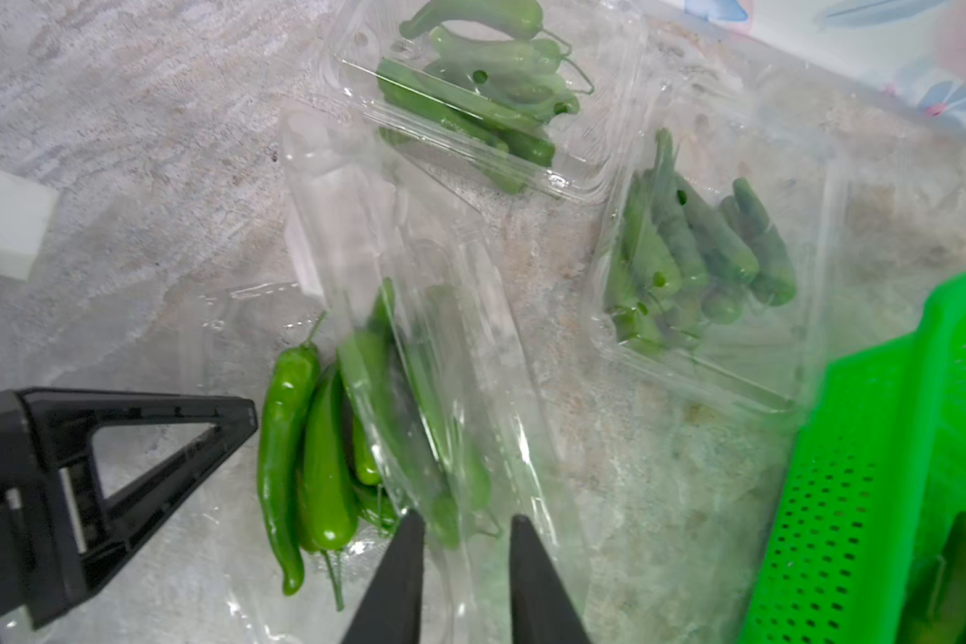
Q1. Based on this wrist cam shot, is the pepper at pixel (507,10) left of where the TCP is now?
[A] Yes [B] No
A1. B

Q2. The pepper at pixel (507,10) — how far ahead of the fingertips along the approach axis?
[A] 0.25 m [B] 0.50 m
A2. A

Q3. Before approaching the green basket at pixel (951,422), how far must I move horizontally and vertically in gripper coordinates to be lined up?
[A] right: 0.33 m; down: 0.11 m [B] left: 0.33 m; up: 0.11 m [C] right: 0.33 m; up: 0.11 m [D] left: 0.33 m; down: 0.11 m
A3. A

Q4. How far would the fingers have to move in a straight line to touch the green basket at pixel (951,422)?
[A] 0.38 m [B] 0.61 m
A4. A

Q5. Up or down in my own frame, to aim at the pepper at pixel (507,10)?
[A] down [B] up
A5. B

